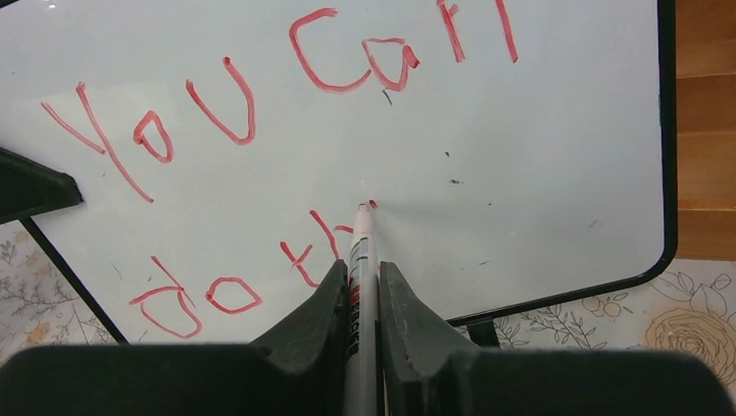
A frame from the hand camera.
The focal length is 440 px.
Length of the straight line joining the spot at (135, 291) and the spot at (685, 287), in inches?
I'd say 11.6 in.

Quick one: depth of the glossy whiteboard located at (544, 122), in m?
Close to 0.192 m.

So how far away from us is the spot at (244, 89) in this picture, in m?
Somewhere near 0.189 m.

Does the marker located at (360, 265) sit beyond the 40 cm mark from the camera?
No

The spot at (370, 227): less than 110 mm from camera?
No

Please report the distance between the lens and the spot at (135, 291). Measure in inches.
The depth is 9.5 in.

